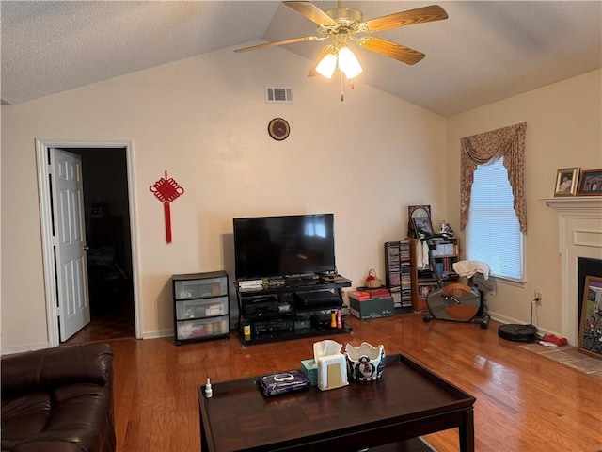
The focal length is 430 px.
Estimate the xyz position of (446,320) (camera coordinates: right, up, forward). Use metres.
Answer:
(1.63, -1.06, 4.79)

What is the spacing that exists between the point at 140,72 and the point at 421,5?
9.21 feet

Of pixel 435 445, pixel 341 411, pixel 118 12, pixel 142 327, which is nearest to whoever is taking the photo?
pixel 341 411

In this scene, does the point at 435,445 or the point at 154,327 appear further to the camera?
the point at 154,327

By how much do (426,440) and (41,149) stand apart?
13.7 ft

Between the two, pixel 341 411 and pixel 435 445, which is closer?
pixel 341 411

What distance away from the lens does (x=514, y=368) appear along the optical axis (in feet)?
11.2

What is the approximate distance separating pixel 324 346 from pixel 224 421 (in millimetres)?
654

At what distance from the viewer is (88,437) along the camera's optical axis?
172 centimetres

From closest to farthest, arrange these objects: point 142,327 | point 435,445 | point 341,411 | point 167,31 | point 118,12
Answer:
point 341,411
point 435,445
point 118,12
point 167,31
point 142,327

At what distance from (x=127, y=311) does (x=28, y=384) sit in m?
3.78

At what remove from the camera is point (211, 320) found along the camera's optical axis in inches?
172

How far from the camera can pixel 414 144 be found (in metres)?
5.39

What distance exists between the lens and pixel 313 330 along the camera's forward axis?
4.46 m

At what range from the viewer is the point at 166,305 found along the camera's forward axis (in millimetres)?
4562

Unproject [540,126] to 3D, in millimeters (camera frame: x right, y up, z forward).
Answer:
(2310, 958, 4121)

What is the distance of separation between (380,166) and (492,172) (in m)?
1.27

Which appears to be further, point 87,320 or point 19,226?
point 87,320

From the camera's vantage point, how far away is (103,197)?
7098mm

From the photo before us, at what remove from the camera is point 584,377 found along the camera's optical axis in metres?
3.21

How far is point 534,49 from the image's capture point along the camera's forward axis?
357 cm

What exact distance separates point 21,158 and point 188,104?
66.5 inches

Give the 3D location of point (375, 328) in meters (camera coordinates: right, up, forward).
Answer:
(0.82, -1.12, 4.68)
